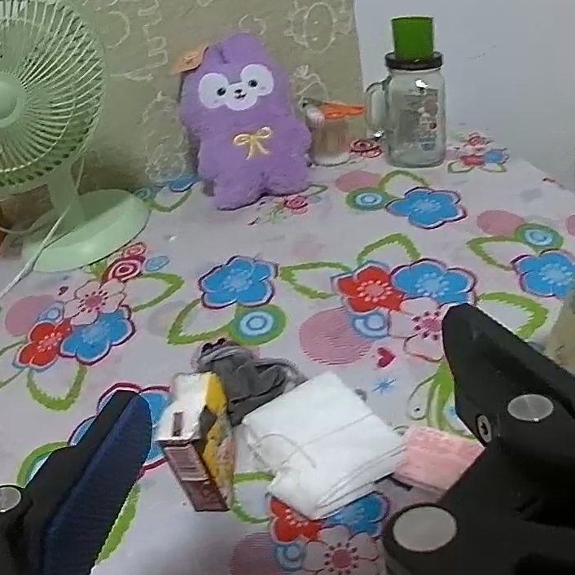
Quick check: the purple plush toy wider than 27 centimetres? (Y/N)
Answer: N
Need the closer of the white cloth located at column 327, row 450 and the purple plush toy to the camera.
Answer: The white cloth
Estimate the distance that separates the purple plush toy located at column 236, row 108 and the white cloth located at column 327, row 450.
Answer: Roughly 42.3 centimetres
